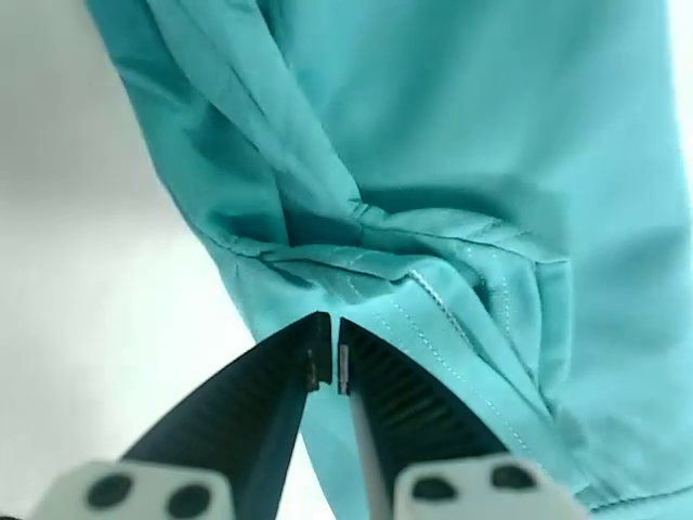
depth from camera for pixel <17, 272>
about 15.4 centimetres

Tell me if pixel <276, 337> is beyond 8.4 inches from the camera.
no

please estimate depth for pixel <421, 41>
about 12.2 centimetres

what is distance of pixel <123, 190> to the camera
about 14.3 centimetres

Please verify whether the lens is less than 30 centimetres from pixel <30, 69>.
yes

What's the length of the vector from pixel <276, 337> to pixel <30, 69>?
about 9.5 centimetres

